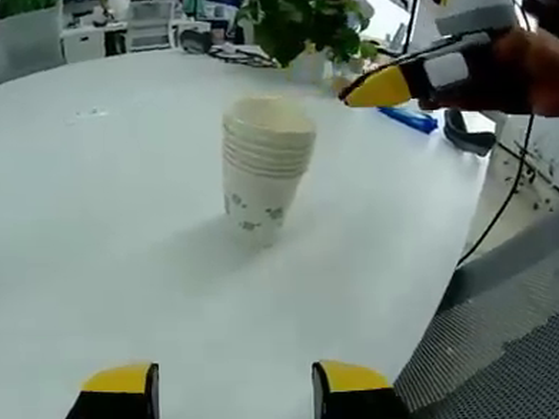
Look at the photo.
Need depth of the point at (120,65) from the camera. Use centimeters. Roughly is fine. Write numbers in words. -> Seventy-eight centimetres.
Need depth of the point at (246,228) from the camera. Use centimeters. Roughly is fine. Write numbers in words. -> Twenty-six centimetres.
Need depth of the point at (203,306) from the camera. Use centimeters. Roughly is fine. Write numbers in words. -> Twenty-two centimetres.
